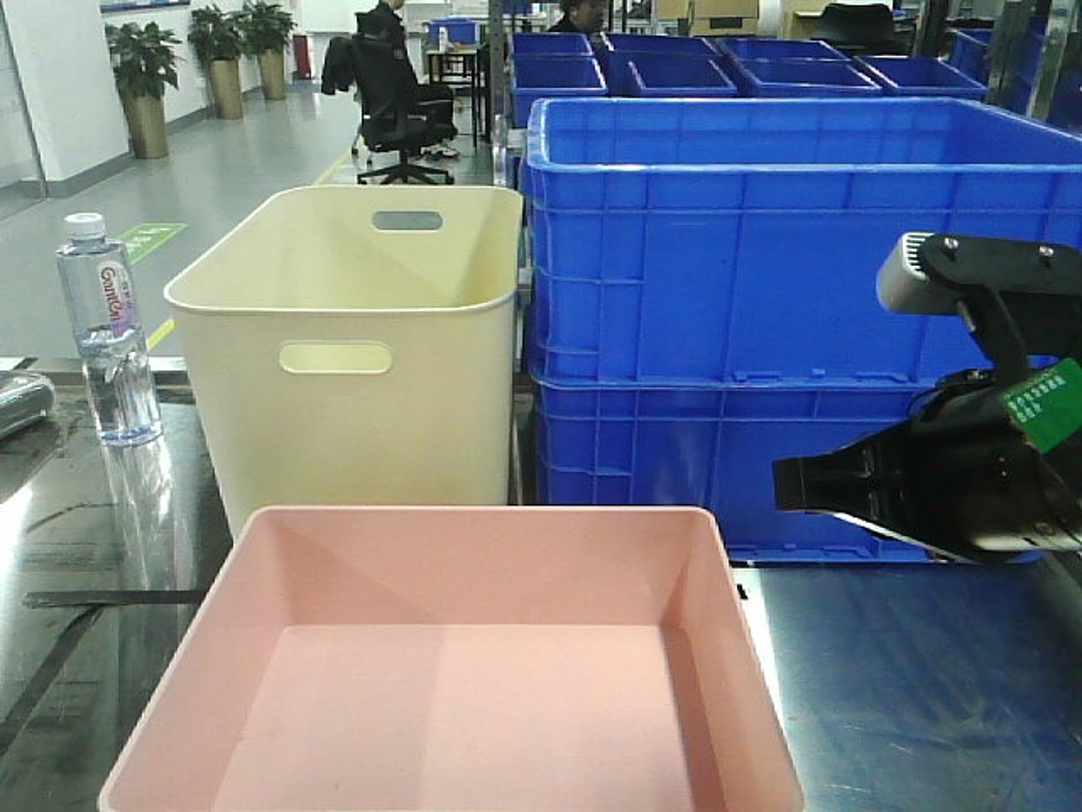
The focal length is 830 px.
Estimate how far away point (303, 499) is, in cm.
63.7
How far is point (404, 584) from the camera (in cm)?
60.6
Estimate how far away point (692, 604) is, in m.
0.60
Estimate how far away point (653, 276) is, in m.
0.58
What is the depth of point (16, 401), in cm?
85.3
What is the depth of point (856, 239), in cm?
57.5
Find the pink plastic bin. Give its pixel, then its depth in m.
(487, 658), 0.589 m
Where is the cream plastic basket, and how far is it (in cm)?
(338, 351), 94.7 cm
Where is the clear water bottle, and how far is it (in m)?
(100, 276), 0.790 m
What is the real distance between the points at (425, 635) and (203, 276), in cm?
33.0
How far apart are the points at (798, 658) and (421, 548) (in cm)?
28.2
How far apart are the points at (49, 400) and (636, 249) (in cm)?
66.8
